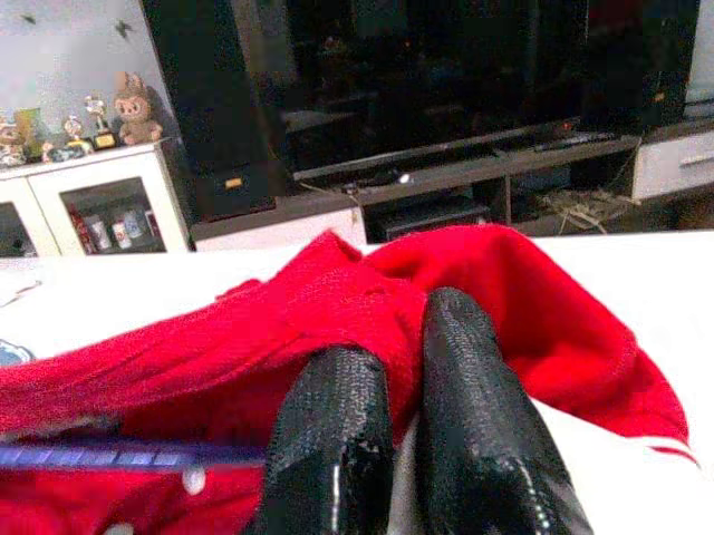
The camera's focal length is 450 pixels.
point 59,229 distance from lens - 49.3 inches
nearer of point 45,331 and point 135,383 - Point 135,383
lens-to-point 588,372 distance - 4.5 inches
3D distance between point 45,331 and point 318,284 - 28.4 inches
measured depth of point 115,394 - 3.8 inches
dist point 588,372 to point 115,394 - 4.4 inches
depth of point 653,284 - 18.6 inches
